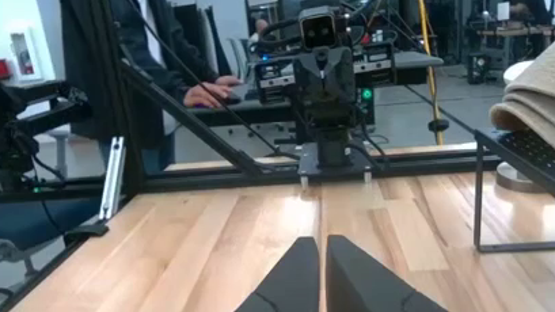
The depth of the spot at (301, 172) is 75.6cm.
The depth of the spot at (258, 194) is 74.2cm.
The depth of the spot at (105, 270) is 52.9cm.
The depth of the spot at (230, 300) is 44.1cm.
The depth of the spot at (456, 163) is 73.9cm.
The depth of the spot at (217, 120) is 120.8cm.
